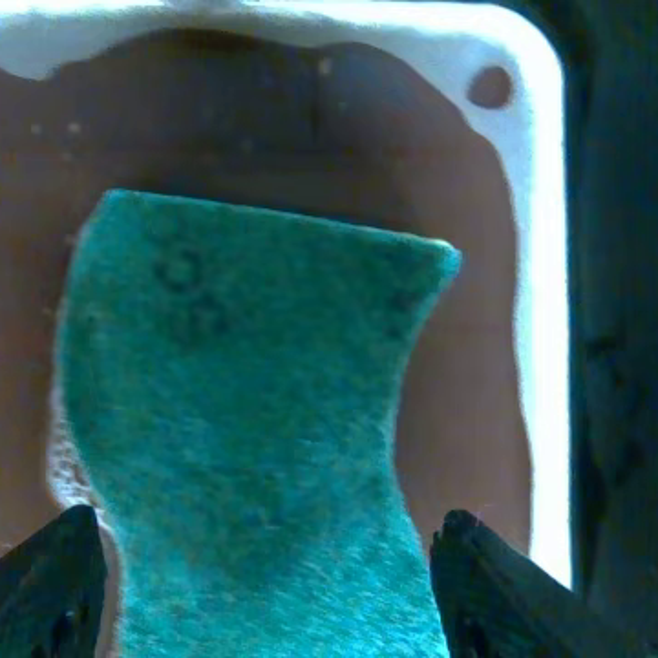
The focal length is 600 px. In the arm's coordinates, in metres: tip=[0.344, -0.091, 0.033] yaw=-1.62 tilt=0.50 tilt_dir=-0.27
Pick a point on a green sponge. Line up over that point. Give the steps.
Green sponge: at (247, 421)
Spot straight below the gripper: (255, 519)
Error right in the image ≈ -0.002 m
Error up in the image ≈ 0.018 m
Image right, in the arm's axes = (cos(yaw), sin(yaw)) = (cos(-1.62), sin(-1.62)) = (-0.049, -0.999)
Image up, in the arm's axes = (-sin(yaw), cos(yaw)) = (0.999, -0.049)
Move = error right * image right + error up * image up = -0.002 * (-0.049, -0.999) + 0.018 * (0.999, -0.049) = (0.018, 0.001) m
Target = tip + move = (0.344, -0.091) + (0.018, 0.001) = (0.362, -0.090) m
Distance to move = sqrt(0.018^2 + 0.001^2) = 0.018 m
Already lined up (within 0.02 m)? 0.018 < 0.02, so yes
